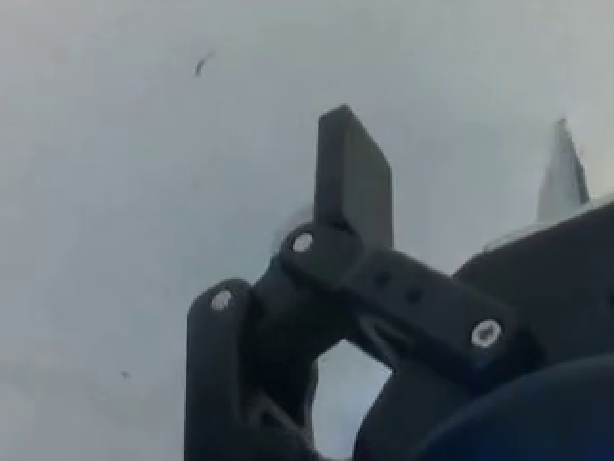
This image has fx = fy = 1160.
Query: Now determine: the spot at 65,412 or the spot at 561,100, which is farther from the camera?
A: the spot at 65,412
B: the spot at 561,100
Result: A
Query: How much is the distance from the spot at 452,247 to the spot at 561,100?
A: 9.7 centimetres
B: 2.0 centimetres
C: 0.9 centimetres
D: 4.4 centimetres
Result: A
Query: How far is the spot at 238,197 from where the picture was taken?
A: 107.6 centimetres
B: 211.5 centimetres
C: 54.7 centimetres
Result: C
Query: How far is the spot at 452,247 from me, looking through this camera?
A: 30.4 centimetres
B: 54.8 centimetres
Result: B
Query: From the camera's point of view, is the spot at 129,354 or the spot at 201,148 farther away?
A: the spot at 201,148
B: the spot at 129,354
Result: B
Query: What is the depth value of the spot at 39,295?
A: 60.9 centimetres
B: 42.6 centimetres
C: 20.8 centimetres
D: 29.7 centimetres
Result: A
Query: Using depth, how far is the spot at 238,197 from the spot at 129,354?
A: 8.4 centimetres
B: 3.5 centimetres
C: 5.4 centimetres
D: 13.2 centimetres
Result: D
